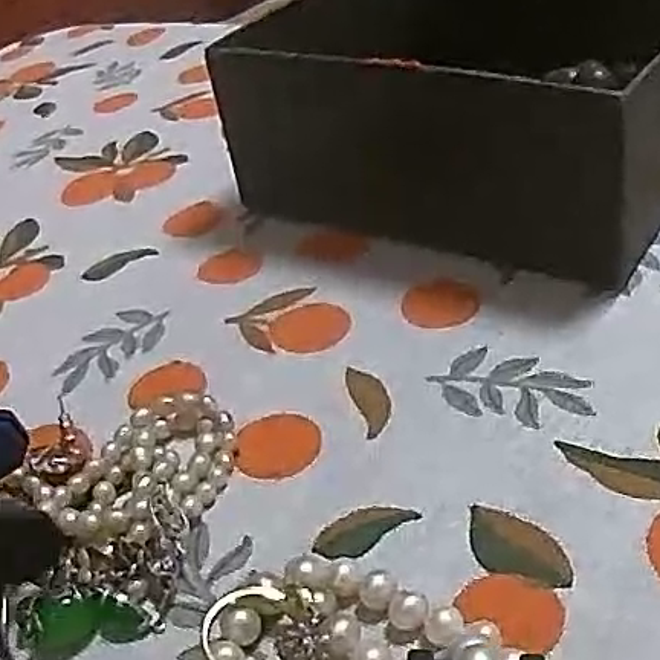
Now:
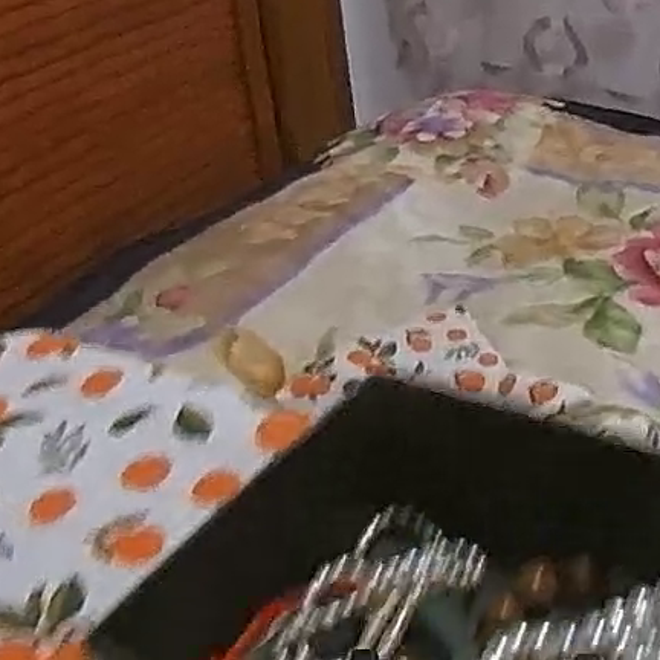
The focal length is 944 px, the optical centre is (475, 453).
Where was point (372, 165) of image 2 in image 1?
out of view
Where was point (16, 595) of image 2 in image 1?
[94, 150]
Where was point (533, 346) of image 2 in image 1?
hidden
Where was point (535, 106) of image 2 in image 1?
out of view
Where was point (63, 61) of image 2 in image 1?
out of view
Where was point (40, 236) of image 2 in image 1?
hidden
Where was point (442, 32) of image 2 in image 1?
out of view
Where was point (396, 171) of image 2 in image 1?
out of view
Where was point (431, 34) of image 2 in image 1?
out of view
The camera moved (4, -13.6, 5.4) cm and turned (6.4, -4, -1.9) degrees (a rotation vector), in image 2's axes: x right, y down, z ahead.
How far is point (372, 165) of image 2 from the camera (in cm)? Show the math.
Same point in image 1: out of view, so can't triangulate
Depth ≈ 126.6 cm
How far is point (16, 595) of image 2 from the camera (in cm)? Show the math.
Same point in image 1: (94, 150)
Lens distortion: too large to triangulate
Depth ≈ 30.4 cm
